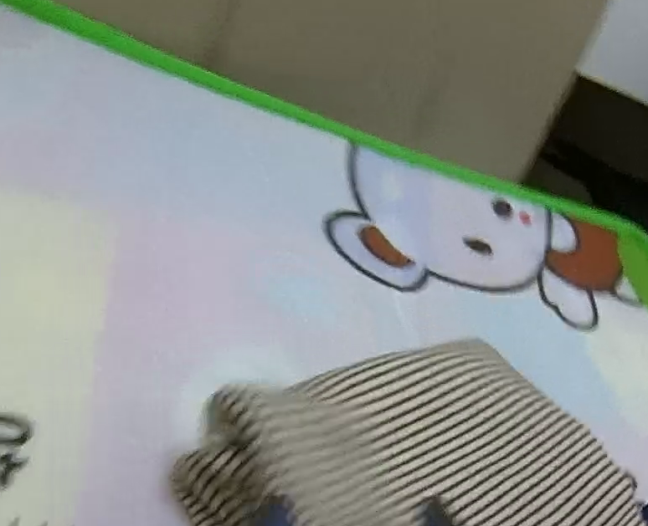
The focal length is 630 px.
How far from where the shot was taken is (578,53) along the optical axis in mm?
504

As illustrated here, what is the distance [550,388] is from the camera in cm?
33.3

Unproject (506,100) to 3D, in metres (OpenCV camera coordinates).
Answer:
(0.150, -0.140, 0.500)

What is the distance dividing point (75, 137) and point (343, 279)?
0.16 metres

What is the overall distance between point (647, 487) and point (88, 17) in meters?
0.41

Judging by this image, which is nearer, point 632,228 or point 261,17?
point 261,17

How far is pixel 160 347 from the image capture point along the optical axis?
26.0 centimetres

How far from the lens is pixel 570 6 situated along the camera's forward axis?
1.531 ft

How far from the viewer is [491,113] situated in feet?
1.65

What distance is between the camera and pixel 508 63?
0.48 meters

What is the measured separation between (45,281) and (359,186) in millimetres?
203

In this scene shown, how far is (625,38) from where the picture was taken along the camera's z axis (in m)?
0.63

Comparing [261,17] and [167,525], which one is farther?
[261,17]

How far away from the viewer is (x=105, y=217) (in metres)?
0.30

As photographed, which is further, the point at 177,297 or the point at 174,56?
the point at 174,56

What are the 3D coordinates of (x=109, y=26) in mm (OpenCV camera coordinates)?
(-122, -138, 327)

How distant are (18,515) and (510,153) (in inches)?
19.27

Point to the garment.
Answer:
[434, 445]
